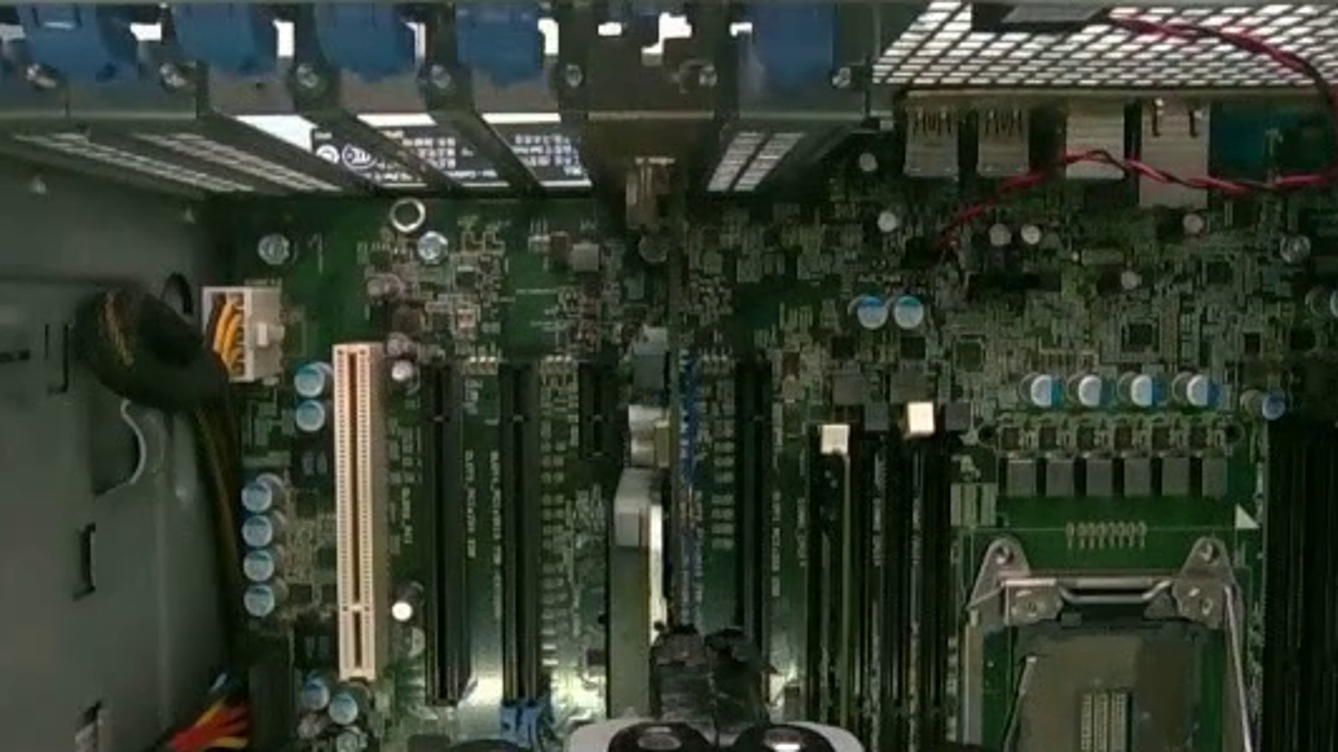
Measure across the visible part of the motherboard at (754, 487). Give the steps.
Real span ~ 27.1 cm
Opposite edges: (248, 485), (1270, 490)
Span in pixels = sqrt((1270 - 248)**2 + (490 - 485)**2) = 1022 px
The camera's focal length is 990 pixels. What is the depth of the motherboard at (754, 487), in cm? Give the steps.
Distance from the camera = focal length * real span / span in pixels = 990 * 27.1 / 1022 = 26.3 cm
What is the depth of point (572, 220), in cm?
26.0
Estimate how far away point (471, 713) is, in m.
0.264
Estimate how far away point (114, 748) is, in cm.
21.4
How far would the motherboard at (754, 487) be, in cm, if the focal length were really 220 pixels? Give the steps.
Distance from the camera = focal length * real span / span in pixels = 220 * 27.1 / 1022 = 5.8 cm
